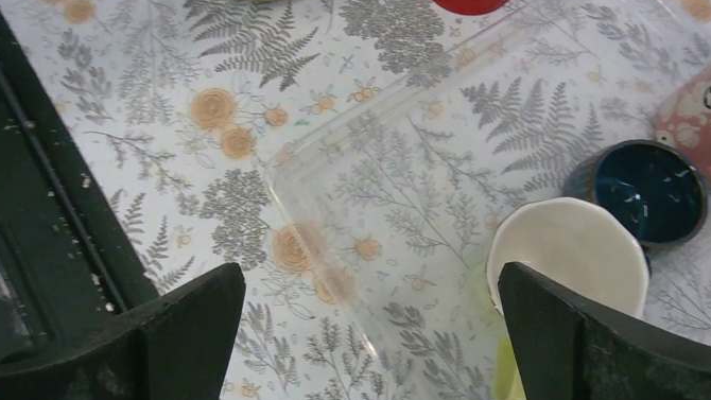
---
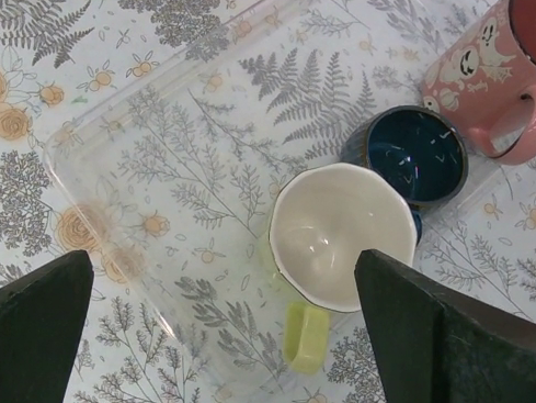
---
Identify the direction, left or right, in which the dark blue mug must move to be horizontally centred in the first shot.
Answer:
Left
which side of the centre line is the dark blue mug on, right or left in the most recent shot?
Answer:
Right
